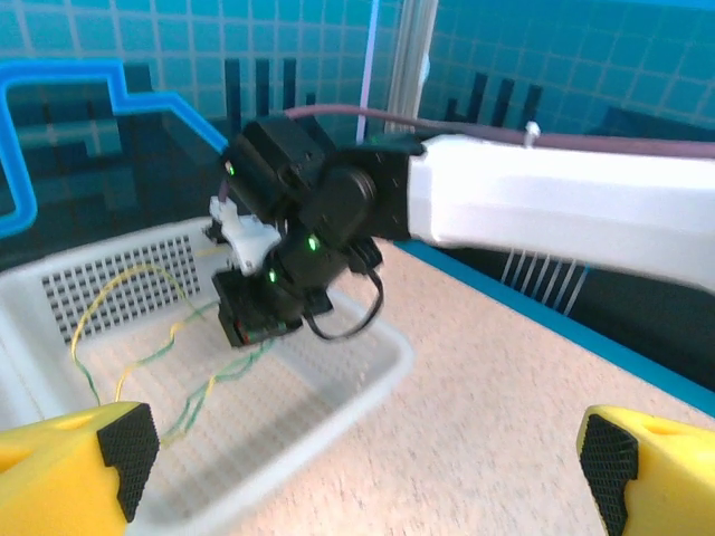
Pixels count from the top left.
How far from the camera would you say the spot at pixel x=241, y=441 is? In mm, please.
405 mm
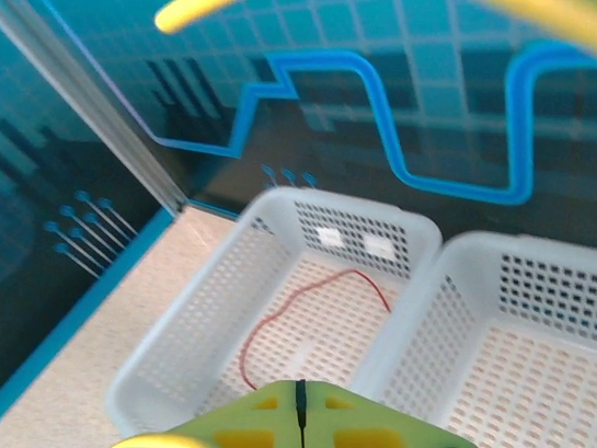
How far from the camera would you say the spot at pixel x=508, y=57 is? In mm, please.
283 mm
